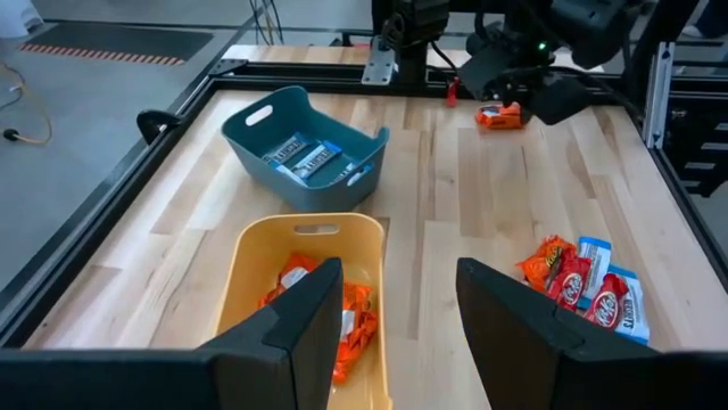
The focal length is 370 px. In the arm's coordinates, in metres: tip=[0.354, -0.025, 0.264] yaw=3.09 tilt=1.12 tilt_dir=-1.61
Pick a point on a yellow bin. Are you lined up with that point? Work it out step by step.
Yellow bin: pixel (256, 260)
Going straight down, the gripper lands: below the picture
Error right in the picture ≈ -0.130 m
Error up in the picture ≈ 0.165 m
Picture right, in the arm's axes = (cos(yaw), sin(yaw)) = (cos(3.09), sin(3.09)) = (-0.999, 0.052)
Picture up, in the arm's axes = (-sin(yaw), cos(yaw)) = (-0.052, -0.999)
Move = error right · picture right + error up · picture up = -0.130 · (-0.999, 0.052) + 0.165 · (-0.052, -0.999) = (0.121, -0.172) m
New position = tip + move = (0.354, -0.025) + (0.121, -0.172) = (0.475, -0.197) m
Distance to move = √(0.121² + (-0.172)²) = 0.210 m
Lined up (within 0.02 m)? 0.210 ≥ 0.02, so no
